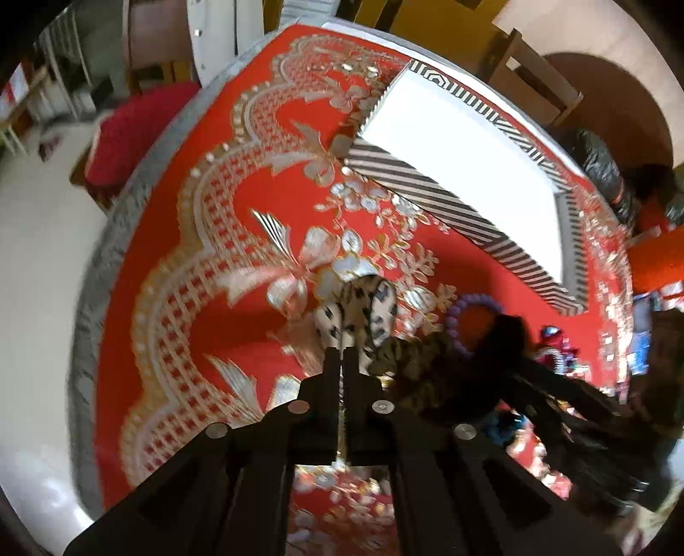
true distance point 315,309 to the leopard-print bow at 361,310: 3.1 centimetres.
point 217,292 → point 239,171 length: 9.6 centimetres.
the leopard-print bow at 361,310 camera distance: 15.9 centimetres.
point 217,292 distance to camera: 15.5 centimetres.
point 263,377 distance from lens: 15.1 centimetres.
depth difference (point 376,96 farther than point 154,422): 12.5 centimetres.
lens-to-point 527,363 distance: 15.5 centimetres.
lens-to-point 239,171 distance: 17.8 centimetres.
